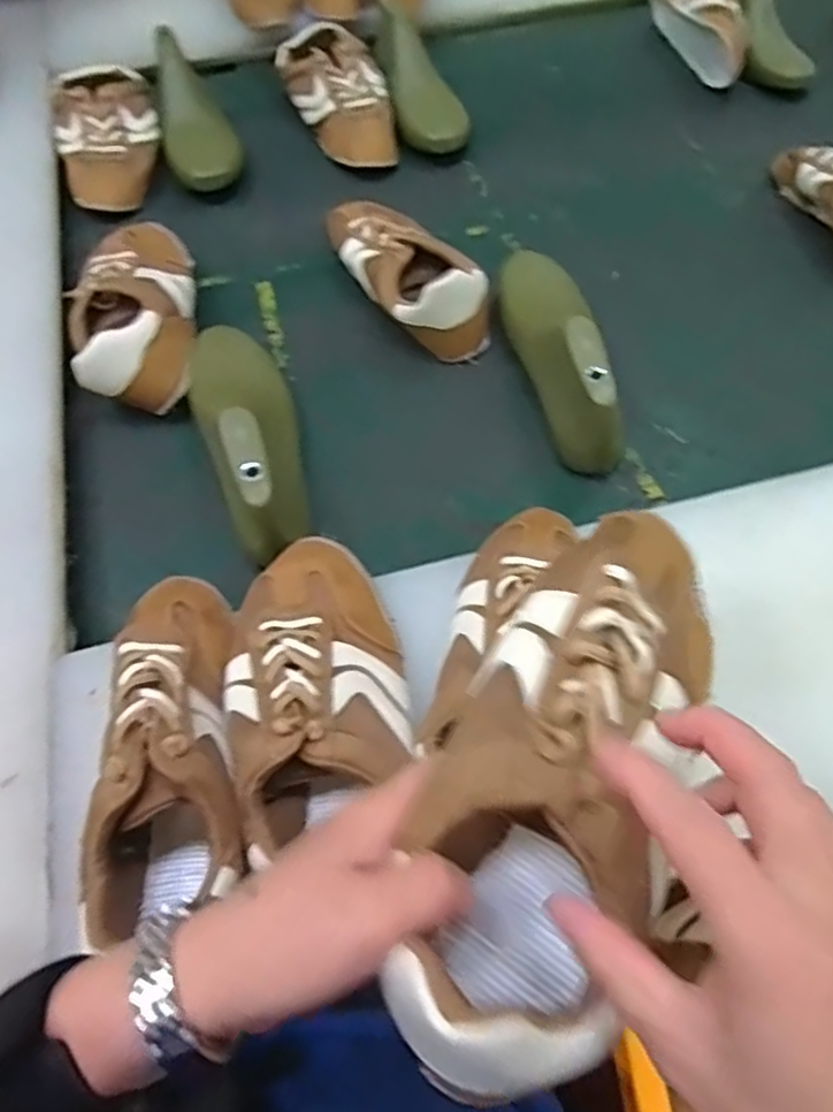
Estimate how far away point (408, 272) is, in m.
0.704
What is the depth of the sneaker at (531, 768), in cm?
29.4
